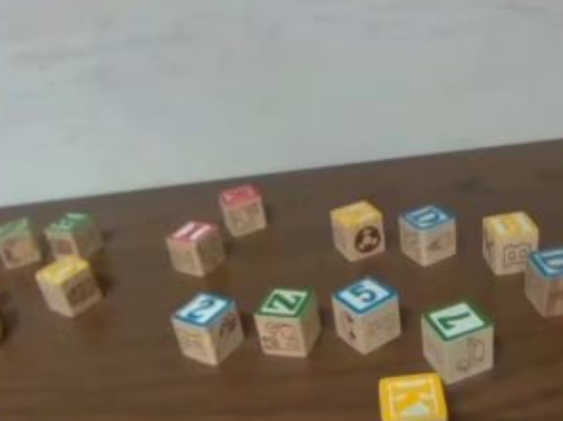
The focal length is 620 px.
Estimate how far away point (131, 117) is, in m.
0.60
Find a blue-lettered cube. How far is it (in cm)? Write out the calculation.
Location: (556, 274)
Endpoints: (558, 247), (558, 314)
Size in pixels = 314 − 247 = 67 px
Real size ≈ 4.1 cm
Depth = focal length × real size ÷ size in pixels = 620 × 4.1 ÷ 67 = 37.9 cm
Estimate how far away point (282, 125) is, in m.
0.60
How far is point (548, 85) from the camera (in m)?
0.59
